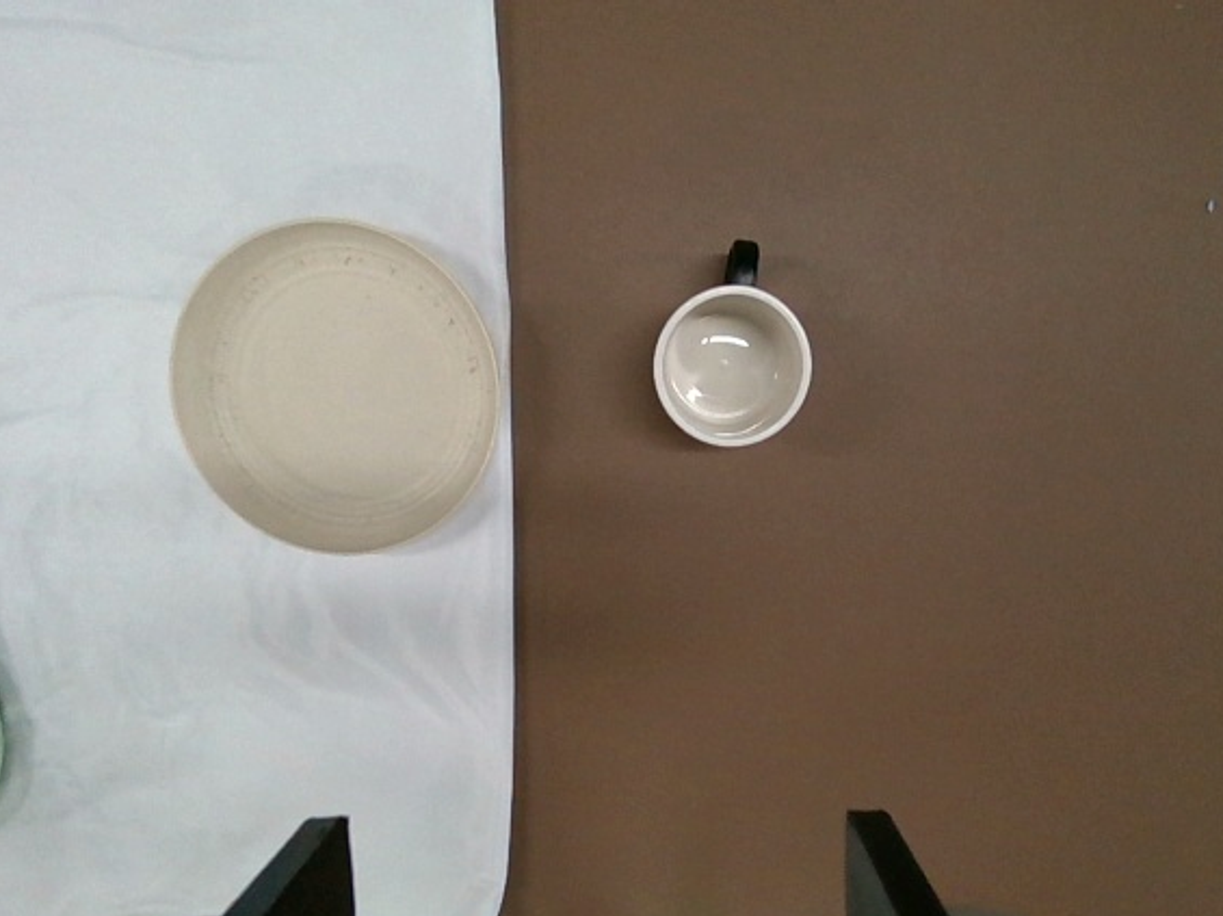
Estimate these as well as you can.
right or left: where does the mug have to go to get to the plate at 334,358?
left

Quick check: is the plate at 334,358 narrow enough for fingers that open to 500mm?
yes

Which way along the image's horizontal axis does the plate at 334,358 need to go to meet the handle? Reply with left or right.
right

